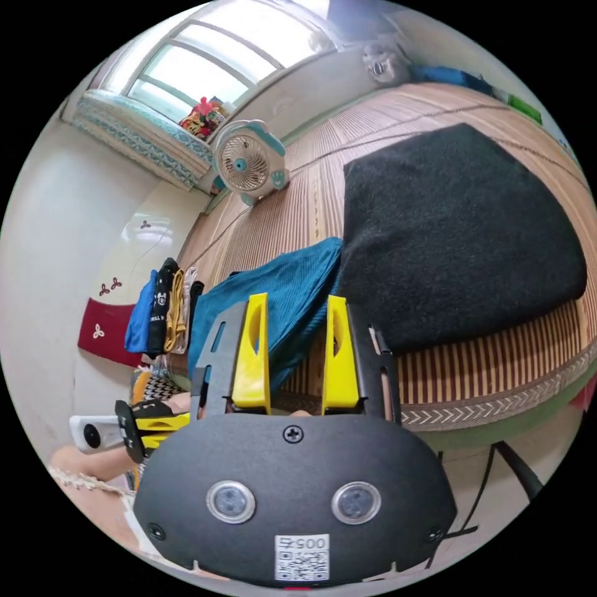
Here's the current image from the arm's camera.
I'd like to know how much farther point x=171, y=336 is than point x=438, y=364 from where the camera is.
Approximately 38.4 centimetres

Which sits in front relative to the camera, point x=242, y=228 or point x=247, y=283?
Point x=247, y=283

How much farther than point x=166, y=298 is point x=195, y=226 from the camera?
Approximately 85.2 centimetres

